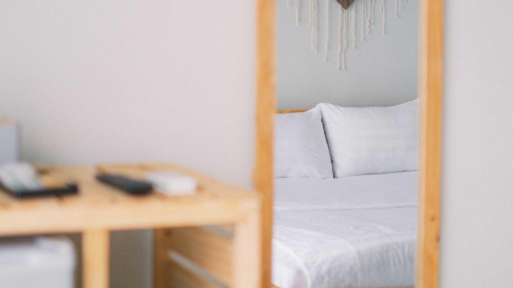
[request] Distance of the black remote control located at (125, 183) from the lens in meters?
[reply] 2.11
